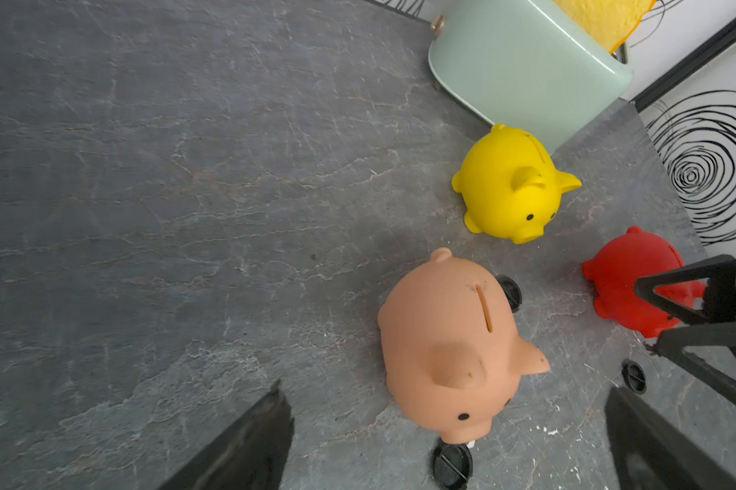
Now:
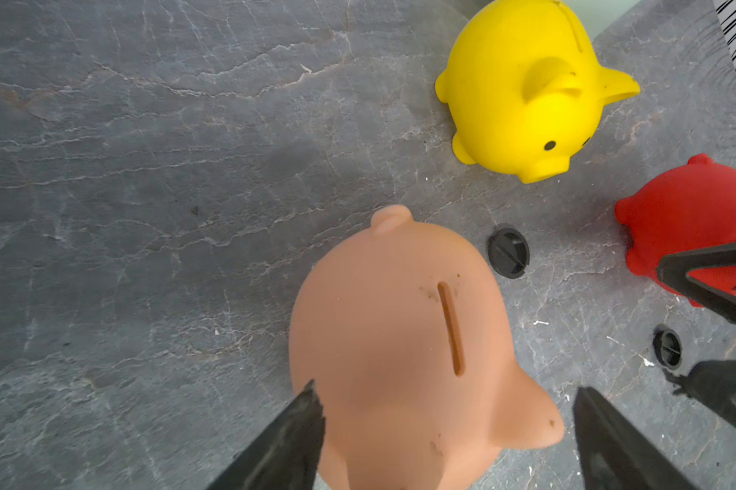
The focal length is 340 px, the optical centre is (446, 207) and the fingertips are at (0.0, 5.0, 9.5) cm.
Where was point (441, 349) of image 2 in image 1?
[479, 316]
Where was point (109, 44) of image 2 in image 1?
[269, 159]
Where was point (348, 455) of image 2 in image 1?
[435, 367]
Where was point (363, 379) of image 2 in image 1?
[439, 330]
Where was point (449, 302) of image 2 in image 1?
[482, 294]
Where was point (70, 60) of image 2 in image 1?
[250, 169]
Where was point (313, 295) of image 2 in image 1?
[397, 296]
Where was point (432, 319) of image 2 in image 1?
[474, 300]
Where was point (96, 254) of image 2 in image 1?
[260, 280]
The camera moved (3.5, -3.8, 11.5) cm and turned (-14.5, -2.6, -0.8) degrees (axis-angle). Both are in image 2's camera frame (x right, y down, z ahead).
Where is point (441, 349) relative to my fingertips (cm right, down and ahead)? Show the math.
In image 1: (479, 316)
Lens distortion: small
With the camera's turn undone = (479, 316) rotated by (14.5, 2.6, 0.8) degrees = (492, 227)
Parallax in y = 227 − 349 = -122 px
Pixels from centre = 227 − 207 = 20 px
Depth = (focal length × move down − pixels from centre × move ahead) / parallax = (340 × (-3.8) − 20 × 11.5) / (-122) = (-1292 − 230) / (-122) = -1522 / (-122) = 12.5 cm
Right of the camera ≈ -0.2 cm
Down from the camera ≈ 4.9 cm
Offset = (right, down, depth) − fingertips = (-0.2, 4.9, 12.5) − (0.0, 5.0, 9.5) = (-0.2, -0.1, 3.0) cm
If I closed now, would that point be between the fingertips? no
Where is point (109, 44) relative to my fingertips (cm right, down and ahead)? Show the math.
In image 1: (269, 159)
Lens distortion: small
With the camera's turn undone = (269, 159) rotated by (14.5, 2.6, 0.8) degrees = (278, 66)
Parallax in x = 278 − 109 = 169 px
Pixels from centre = 278 − 446 = -168 px
Depth = (focal length × move right − pixels from centre × move ahead) / parallax = (340 × 3.5 − (-168) × 11.5) / 169 = (1190 − (-1932)) / 169 = 3122 / 169 = 18.5 cm
Right of the camera ≈ -18.3 cm
Down from the camera ≈ -8.4 cm
Offset = (right, down, depth) − fingertips = (-18.3, -8.4, 18.5) − (0.0, 5.0, 9.5) = (-18.3, -13.4, 9.0) cm
If I closed now, would that point be between the fingertips? no
